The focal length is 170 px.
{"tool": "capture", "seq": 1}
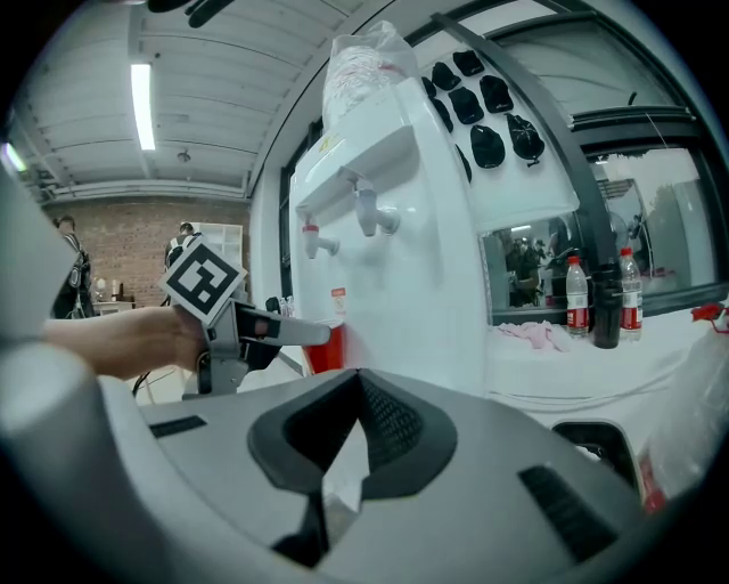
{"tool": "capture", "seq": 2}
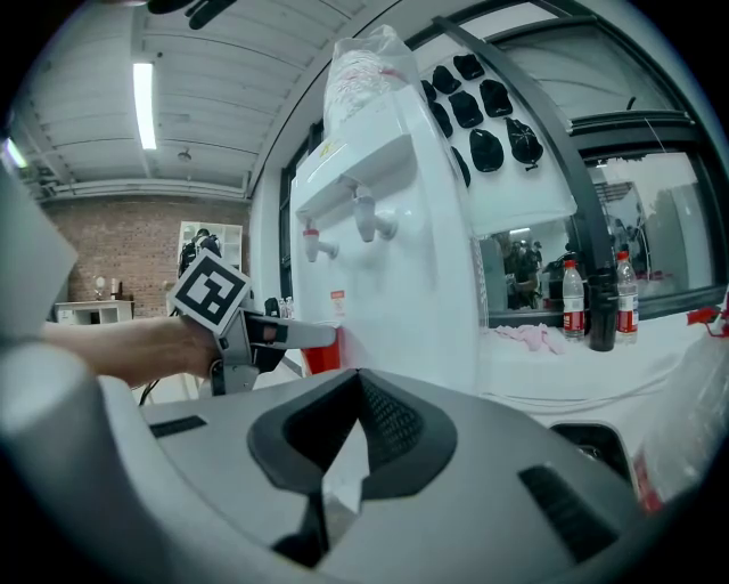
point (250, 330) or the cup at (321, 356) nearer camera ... Point (250, 330).
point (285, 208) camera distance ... 2098 mm.
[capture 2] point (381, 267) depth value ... 222 mm.
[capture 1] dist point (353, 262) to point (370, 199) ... 102 mm.
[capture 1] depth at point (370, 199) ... 166 mm.
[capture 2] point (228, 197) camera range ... 2456 mm.
